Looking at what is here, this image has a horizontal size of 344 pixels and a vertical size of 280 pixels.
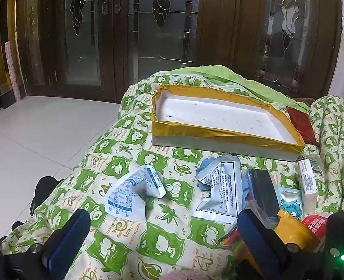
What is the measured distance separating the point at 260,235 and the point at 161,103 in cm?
36.3

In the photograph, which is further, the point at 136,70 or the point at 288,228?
the point at 136,70

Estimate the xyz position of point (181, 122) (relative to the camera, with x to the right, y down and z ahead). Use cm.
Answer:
(2.0, -3.7, 35.1)

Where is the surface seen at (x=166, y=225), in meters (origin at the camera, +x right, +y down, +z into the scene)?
(-0.006, 0.091, 0.171)

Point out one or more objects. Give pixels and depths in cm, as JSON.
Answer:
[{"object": "gold-rimmed box", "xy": [225, 138], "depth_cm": 26.0}, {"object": "green quilt", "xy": [120, 240], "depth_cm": 15.2}]

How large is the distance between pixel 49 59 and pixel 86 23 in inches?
27.59

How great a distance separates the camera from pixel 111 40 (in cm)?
119.0

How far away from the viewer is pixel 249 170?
0.763 ft

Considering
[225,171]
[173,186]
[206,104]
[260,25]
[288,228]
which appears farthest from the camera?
[260,25]

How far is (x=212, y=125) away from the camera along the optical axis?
35.2 centimetres

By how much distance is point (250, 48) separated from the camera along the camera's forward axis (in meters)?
0.944

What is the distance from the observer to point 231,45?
97.2 centimetres

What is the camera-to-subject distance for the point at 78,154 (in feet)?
3.041

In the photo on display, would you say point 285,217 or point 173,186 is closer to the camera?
point 285,217

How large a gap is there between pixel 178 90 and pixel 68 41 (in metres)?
1.567

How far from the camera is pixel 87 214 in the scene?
93 mm

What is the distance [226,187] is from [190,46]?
3.715 ft

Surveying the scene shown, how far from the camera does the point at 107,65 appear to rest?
52.19 inches
